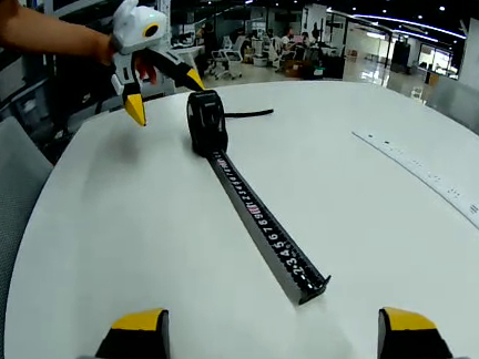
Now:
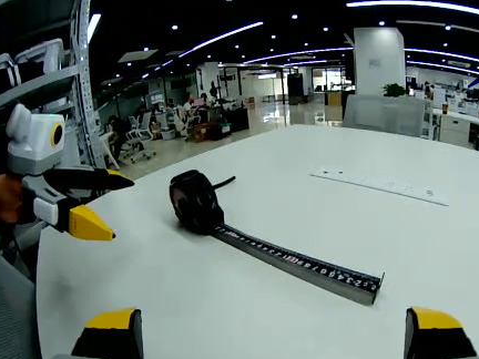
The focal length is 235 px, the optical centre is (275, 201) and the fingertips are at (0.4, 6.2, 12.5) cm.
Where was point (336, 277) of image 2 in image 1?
[280, 251]
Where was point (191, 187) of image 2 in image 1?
[199, 106]
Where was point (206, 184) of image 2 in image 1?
[215, 107]
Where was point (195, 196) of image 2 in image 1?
[200, 116]
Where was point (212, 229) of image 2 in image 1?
[209, 153]
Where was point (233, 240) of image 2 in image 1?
[219, 170]
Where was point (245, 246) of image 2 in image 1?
[225, 179]
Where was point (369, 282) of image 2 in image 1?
[309, 276]
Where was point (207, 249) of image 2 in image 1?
[194, 170]
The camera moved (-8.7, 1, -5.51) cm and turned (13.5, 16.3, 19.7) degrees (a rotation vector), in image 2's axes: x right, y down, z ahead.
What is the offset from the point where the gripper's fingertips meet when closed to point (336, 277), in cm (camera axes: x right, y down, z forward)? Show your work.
Same point in image 1: (280, 251)
Lens distortion: small
Without the rotation = (280, 251) rotated by (-13.5, -16.3, -19.7) degrees = (239, 321)
Parallax in x = 239 - 336 = -97 px
Pixels from centre = 239 - 275 = -36 px
Depth = (focal length * move right - pixels from centre * move ahead) / parallax = (235 * (-8.7) - (-36) * (-5.51)) / (-97) = (-2044.5 - 198.36) / (-97) = -2242.86 / (-97) = 23.1 cm
Right of the camera: about 6.4 cm
Down from the camera: about 8.0 cm
From the fingertips = (right, down, depth) - fingertips = (6.4, 8.0, 23.1) - (0.4, 6.2, 12.5) = (6.0, 1.8, 10.6) cm
Between the fingers? no
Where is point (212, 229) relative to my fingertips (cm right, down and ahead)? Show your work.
Same point in image 1: (209, 153)
Lens distortion: small
Without the rotation = (209, 153) rotated by (-13.5, -16.3, -19.7) degrees = (126, 246)
Parallax in x = 126 - 212 = -86 px
Pixels from centre = 126 - 275 = -149 px
Depth = (focal length * move right - pixels from centre * move ahead) / parallax = (235 * (-8.7) - (-149) * (-5.51)) / (-86) = (-2044.5 - 820.99) / (-86) = -2865.49 / (-86) = 33.3 cm
Right of the camera: about -9.3 cm
Down from the camera: about 4.2 cm
From the fingertips = (right, down, depth) - fingertips = (-9.3, 4.2, 33.3) - (0.4, 6.2, 12.5) = (-9.7, -2.0, 20.8) cm
Between the fingers? no
